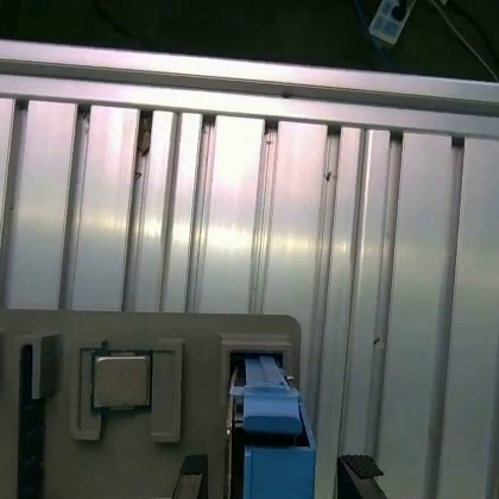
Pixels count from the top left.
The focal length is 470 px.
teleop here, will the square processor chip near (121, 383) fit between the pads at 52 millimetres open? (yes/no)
yes
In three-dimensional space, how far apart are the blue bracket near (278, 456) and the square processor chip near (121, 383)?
About 16.4 centimetres.
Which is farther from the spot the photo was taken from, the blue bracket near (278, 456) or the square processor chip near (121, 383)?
The more distant is the square processor chip.
